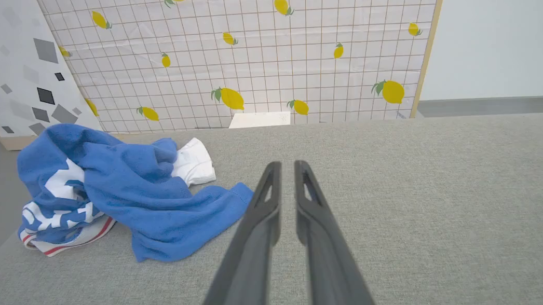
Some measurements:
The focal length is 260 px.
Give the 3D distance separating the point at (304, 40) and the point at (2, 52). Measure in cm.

Approximately 109 cm.

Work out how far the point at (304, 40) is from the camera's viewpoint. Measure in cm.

Approximately 81 cm.

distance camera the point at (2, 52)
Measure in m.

Approximately 0.89 m.

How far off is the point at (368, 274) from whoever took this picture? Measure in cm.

Approximately 21 cm.

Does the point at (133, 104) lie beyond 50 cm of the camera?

Yes.

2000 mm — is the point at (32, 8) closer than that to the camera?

Yes.

